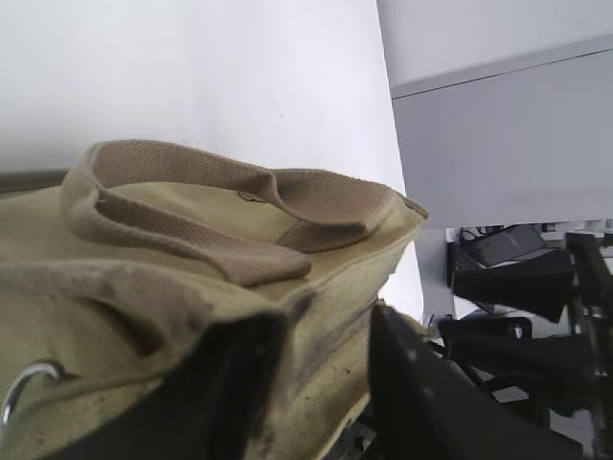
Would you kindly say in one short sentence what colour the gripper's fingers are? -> The gripper's fingers are black.
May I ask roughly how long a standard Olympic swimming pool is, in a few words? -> 50 metres long
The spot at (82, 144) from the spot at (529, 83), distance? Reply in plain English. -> The distance of the spot at (82, 144) from the spot at (529, 83) is about 510 mm.
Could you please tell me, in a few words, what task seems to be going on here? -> Handling a fabric bag
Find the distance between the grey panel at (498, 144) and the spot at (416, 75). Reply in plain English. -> The grey panel at (498, 144) and the spot at (416, 75) are 151 mm apart.
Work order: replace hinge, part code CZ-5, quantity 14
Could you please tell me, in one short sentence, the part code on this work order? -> The part code is CZ-5.
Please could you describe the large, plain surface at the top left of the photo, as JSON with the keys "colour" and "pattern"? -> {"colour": "white", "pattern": "plain"}
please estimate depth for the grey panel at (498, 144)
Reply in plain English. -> From where the picture was taken, the grey panel at (498, 144) is about 622 mm away.
